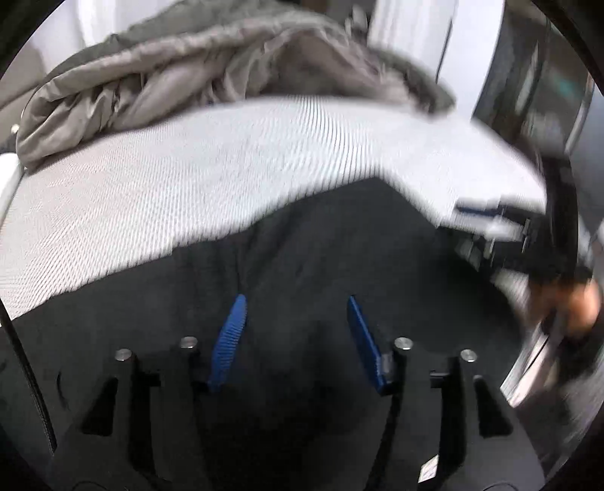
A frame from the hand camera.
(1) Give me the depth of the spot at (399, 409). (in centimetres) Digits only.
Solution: 4.4
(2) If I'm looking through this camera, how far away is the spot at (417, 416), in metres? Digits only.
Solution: 0.040
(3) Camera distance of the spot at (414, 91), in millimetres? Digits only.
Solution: 671
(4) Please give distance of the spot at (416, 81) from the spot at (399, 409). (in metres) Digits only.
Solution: 0.969
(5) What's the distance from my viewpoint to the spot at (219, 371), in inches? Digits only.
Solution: 2.7
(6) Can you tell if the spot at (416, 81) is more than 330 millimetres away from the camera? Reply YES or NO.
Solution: YES
